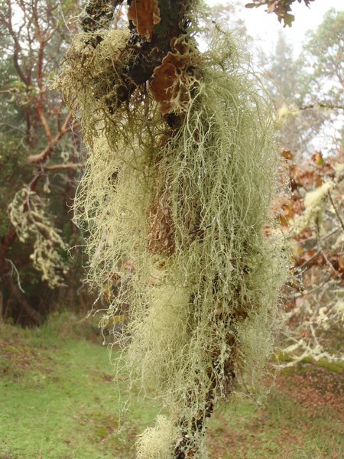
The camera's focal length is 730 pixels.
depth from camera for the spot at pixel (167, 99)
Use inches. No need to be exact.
I'd say 45 in.

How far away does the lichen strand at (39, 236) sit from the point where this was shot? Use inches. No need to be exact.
Close to 99 in.

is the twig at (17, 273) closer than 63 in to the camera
nope

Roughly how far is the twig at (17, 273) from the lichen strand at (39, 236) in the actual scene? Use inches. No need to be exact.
Roughly 6 in in a straight line.

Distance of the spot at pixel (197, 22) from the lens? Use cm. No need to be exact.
115 cm or so.

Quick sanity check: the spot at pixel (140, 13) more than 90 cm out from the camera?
yep

